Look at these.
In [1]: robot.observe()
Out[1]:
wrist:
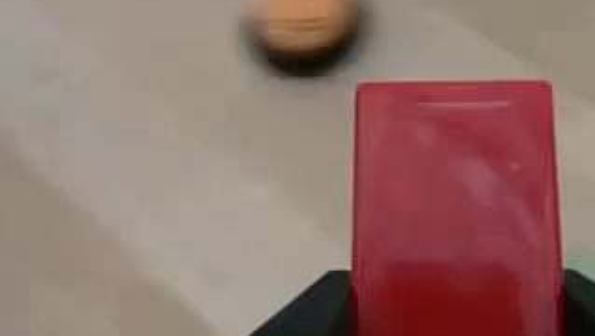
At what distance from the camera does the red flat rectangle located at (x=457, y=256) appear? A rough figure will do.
Roughly 92 millimetres.
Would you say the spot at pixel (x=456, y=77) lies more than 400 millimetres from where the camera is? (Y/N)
N.
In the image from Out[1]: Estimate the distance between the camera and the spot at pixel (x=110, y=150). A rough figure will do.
Roughly 221 millimetres.
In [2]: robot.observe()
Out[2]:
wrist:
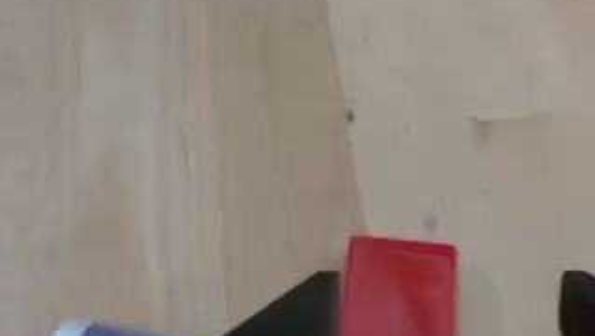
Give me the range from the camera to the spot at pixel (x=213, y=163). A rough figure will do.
Roughly 205 millimetres.
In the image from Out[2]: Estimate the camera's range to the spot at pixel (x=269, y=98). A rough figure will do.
Roughly 217 millimetres.
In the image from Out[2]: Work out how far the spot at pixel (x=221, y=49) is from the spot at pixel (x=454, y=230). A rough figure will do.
Roughly 106 millimetres.
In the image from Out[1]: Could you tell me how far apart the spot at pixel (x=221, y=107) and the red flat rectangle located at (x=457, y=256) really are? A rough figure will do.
Roughly 142 millimetres.
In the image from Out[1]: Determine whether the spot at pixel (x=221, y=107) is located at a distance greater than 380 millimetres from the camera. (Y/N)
N.
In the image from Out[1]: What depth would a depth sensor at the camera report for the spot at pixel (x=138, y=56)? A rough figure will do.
Roughly 236 millimetres.
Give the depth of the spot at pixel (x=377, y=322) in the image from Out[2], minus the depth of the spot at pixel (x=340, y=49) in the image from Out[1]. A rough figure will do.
-60 millimetres.
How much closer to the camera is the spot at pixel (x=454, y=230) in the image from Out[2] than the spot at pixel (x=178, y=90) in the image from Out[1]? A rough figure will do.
33 millimetres.
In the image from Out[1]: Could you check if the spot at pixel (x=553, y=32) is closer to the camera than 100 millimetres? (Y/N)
N.
